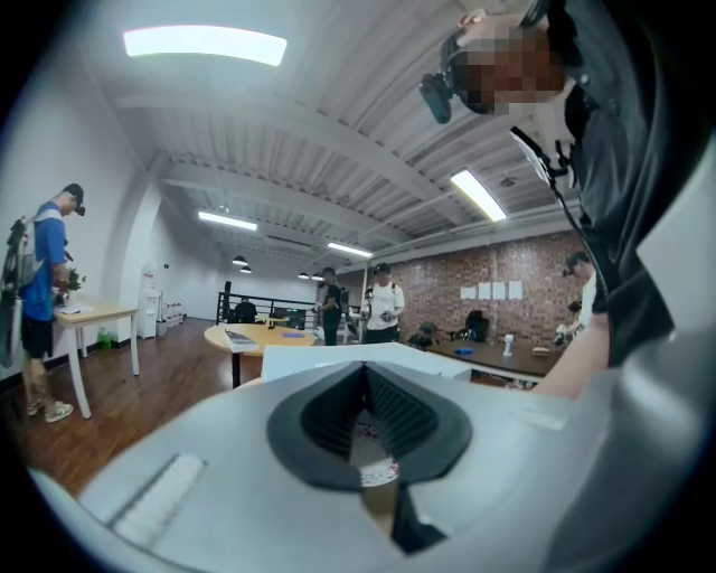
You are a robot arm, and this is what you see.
[request] How far off is pixel (320, 165) from whoever took this picture? [cm]
[reply] About 210 cm.
[request] Tell me the distance between the camera and pixel (223, 317). [cm]
[reply] It's 363 cm away.
[request] Pixel (492, 171) and pixel (369, 185): which one is nearer to the camera?
[reply] The closer one is pixel (492, 171).
[request] If I'm looking through this camera, how far away is pixel (416, 283)? [cm]
[reply] 398 cm, roughly.
[request] Tell me the distance from the viewpoint to pixel (271, 197). [cm]
[reply] Estimated at 247 cm.
[request] Does pixel (252, 172) fall at a range of less than 99 cm from the camera?
[reply] Nope
[request] Say how far pixel (416, 283) is from pixel (369, 185). [cm]
[reply] Roughly 252 cm in a straight line.
